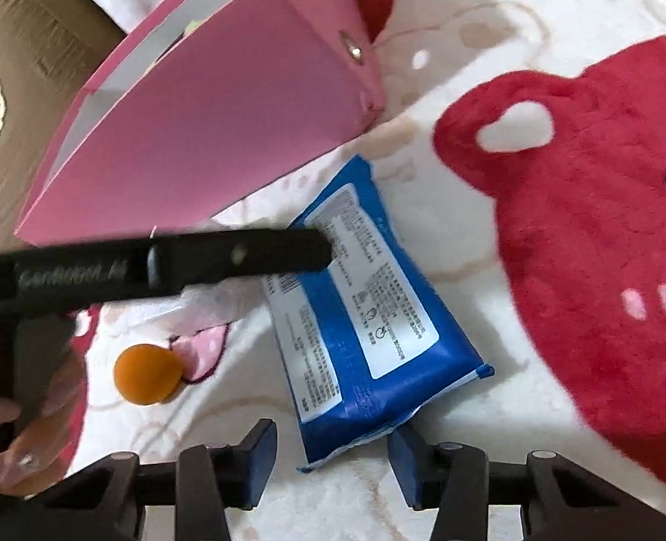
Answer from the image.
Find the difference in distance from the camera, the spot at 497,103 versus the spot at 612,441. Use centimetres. Approx. 8.3 cm
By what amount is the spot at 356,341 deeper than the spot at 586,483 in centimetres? Approx. 9.3 cm
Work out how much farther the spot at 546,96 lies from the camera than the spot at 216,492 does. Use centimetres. Approx. 9.7 cm
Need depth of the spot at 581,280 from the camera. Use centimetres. Approx. 12.7 cm
